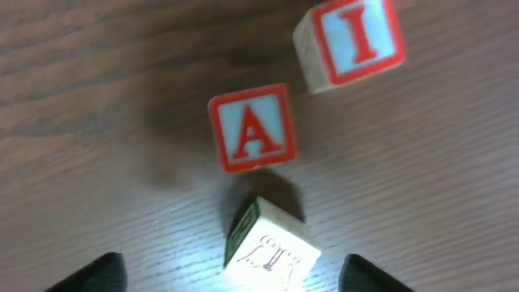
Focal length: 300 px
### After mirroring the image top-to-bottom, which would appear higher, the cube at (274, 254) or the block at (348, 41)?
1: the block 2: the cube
2: the cube

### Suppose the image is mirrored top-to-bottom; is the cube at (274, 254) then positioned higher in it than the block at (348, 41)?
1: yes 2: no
1: yes

